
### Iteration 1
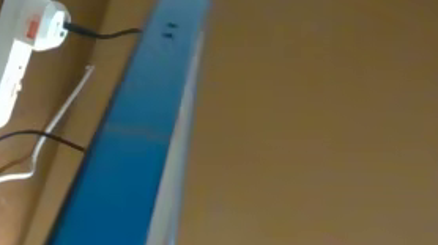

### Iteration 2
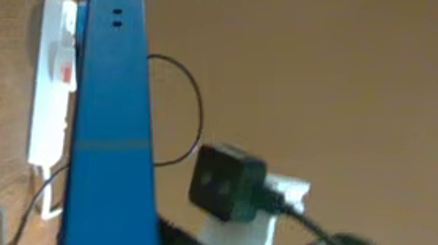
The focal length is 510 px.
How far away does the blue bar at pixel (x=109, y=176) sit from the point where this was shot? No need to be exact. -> 9 cm
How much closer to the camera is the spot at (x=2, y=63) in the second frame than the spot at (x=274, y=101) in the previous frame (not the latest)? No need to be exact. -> 38 cm
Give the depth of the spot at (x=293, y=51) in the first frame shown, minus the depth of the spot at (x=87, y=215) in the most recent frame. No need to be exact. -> 78 cm
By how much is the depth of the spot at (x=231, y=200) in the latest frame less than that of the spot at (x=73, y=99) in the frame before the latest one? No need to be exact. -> 56 cm
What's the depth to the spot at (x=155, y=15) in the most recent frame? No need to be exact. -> 97 cm
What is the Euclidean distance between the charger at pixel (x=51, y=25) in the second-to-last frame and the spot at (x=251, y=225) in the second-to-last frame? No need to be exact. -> 55 cm
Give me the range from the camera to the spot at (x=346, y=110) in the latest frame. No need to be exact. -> 97 cm
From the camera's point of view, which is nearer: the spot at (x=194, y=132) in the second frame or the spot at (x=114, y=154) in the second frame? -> the spot at (x=114, y=154) in the second frame
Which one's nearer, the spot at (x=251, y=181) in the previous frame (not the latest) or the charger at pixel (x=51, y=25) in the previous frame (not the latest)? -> the charger at pixel (x=51, y=25) in the previous frame (not the latest)
